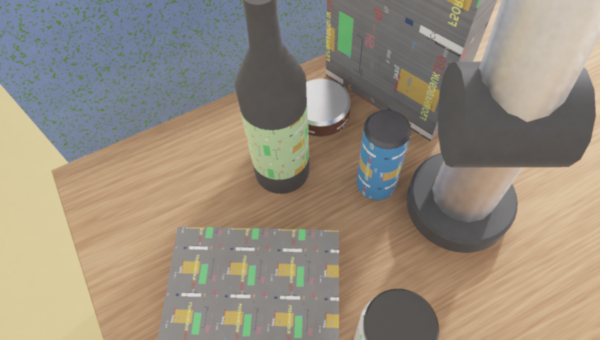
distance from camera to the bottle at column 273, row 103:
493 mm
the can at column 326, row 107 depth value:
685 mm
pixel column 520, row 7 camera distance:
356 mm
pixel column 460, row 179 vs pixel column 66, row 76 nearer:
pixel column 460, row 179
